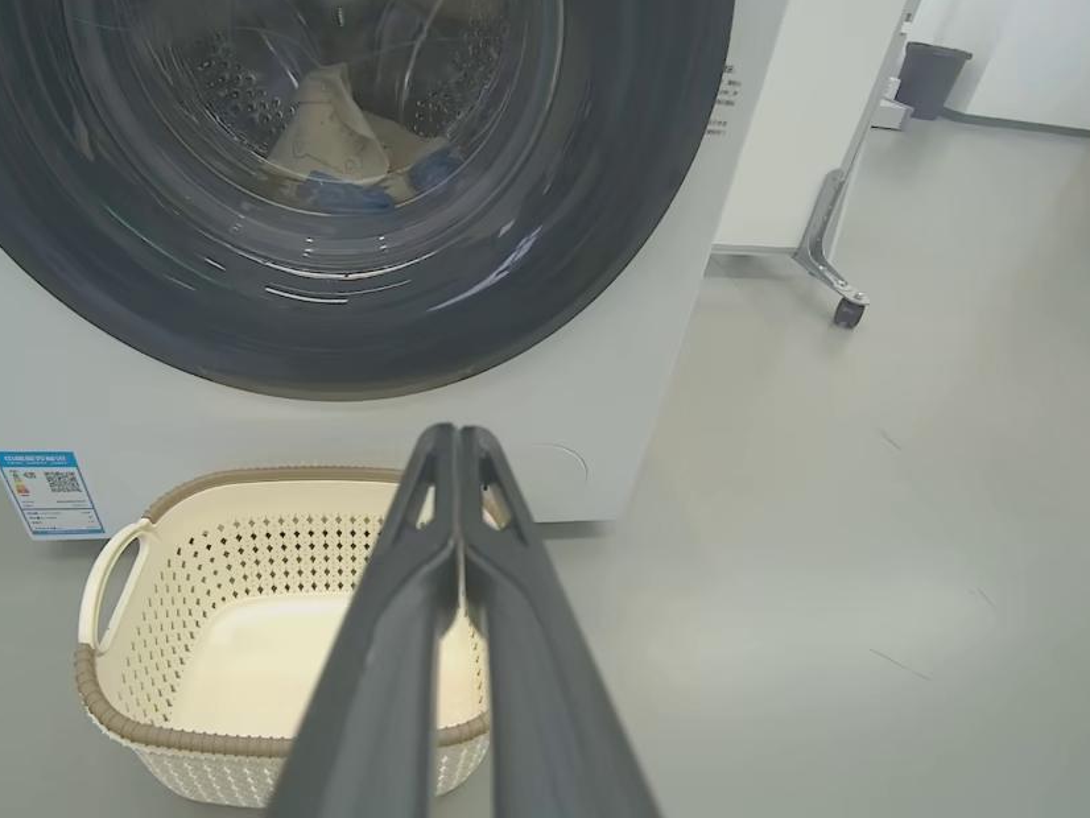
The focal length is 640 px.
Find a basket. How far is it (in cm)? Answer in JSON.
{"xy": [198, 670], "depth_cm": 48.3}
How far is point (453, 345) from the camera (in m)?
0.44
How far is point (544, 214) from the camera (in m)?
0.42
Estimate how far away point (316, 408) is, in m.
0.51
